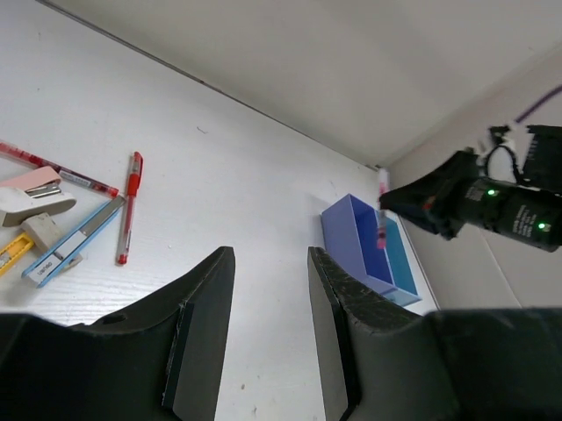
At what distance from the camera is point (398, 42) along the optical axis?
0.637 metres

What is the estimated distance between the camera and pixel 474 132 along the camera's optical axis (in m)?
0.846

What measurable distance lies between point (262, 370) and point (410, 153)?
77.5cm

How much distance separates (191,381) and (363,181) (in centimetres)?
82.2

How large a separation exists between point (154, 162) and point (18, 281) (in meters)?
0.207

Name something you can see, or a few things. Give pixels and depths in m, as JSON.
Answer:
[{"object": "red pen", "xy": [128, 206], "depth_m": 0.375}, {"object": "tan eraser", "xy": [39, 230], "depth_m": 0.293}, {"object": "light-blue pen", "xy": [75, 241], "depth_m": 0.301}]

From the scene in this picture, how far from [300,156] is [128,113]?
0.351m

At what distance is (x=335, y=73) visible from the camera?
2.205 feet

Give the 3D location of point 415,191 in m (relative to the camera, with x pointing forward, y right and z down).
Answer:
(0.443, 0.171, -0.031)

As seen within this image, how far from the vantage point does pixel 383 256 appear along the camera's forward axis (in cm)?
58.4

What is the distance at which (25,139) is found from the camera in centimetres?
34.1

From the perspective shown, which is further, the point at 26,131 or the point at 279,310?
the point at 279,310

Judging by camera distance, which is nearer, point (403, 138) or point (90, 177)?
point (90, 177)

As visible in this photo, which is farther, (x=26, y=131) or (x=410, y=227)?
(x=410, y=227)

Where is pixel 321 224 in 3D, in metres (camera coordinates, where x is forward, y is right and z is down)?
(0.631, 0.070, 0.016)

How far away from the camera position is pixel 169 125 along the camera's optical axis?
491 mm

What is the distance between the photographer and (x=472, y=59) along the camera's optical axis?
0.706 m

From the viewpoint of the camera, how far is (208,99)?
0.590 meters
